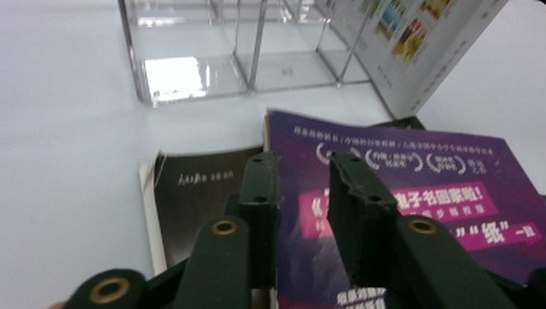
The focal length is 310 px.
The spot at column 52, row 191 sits 6.5 inches from the camera.
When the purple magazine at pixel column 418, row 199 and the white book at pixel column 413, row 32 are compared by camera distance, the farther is the white book.
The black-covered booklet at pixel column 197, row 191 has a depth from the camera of 6.9 inches.
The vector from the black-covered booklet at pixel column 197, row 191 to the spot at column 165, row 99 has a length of 3.2 inches.
